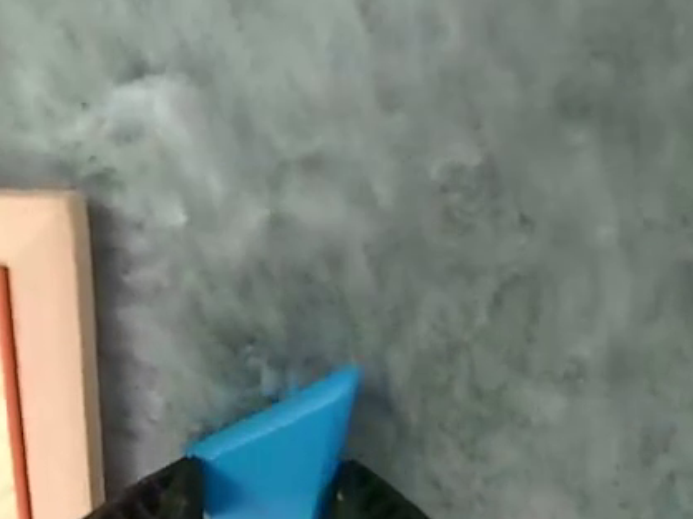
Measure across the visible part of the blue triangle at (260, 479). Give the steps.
Actual size ≈ 2.0 cm
Edges: (203, 464), (323, 496)
Size in the image = sqrt((323 - 203)^2 + (496 - 464)^2) = 124 px
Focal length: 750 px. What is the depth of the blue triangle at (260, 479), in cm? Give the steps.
Depth = focal length * actual size / size in the image = 750 * 2.0 / 124 = 12.1 cm
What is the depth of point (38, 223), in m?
0.107
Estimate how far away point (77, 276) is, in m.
0.110
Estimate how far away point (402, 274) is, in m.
0.114
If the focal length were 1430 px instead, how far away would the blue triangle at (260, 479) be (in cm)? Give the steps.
Depth = focal length * actual size / size in the image = 1430 * 2.0 / 124 = 23.1 cm
